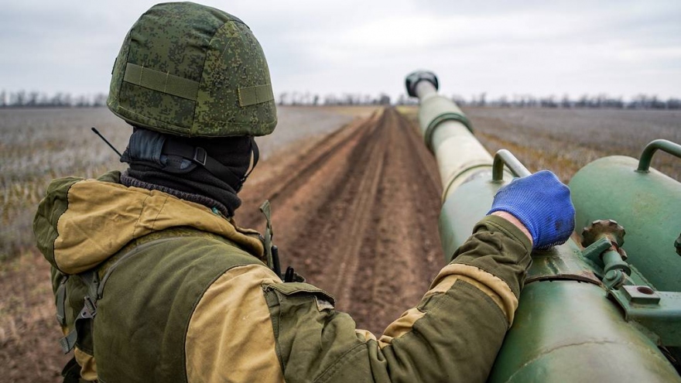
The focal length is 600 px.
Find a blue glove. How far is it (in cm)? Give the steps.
Position in the image: (538, 207)
Edge pixels: (509, 183), (571, 233)
Size in pixels = √((571 - 509)² + (233 - 183)²) = 80 px
True size ≈ 11.4 cm
Depth = focal length · true size / size in pixels = 600 · 11.4 / 80 = 85.5 cm
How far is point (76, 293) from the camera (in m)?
0.881
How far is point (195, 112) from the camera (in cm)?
93.4
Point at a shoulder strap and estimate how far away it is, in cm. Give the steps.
Position in the image: (90, 296)
Edge pixels: (59, 344), (157, 239)
Size in pixels = √((157 - 59)² + (344 - 239)²) = 144 px
True size ≈ 20.0 cm
Depth = focal length · true size / size in pixels = 600 · 20.0 / 144 = 83.3 cm
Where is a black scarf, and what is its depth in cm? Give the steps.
Position in the image: (187, 169)
Edge pixels: (121, 159), (243, 176)
Size in pixels = √((243 - 121)² + (176 - 159)²) = 123 px
True size ≈ 18.9 cm
Depth = focal length · true size / size in pixels = 600 · 18.9 / 123 = 92.2 cm
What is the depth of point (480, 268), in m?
0.766
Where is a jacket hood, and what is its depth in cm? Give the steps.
Position in the image: (117, 221)
Edge pixels: (33, 221), (256, 232)
Size in pixels = √((256 - 33)² + (232 - 221)²) = 223 px
True size ≈ 31.1 cm
Depth = focal length · true size / size in pixels = 600 · 31.1 / 223 = 83.7 cm
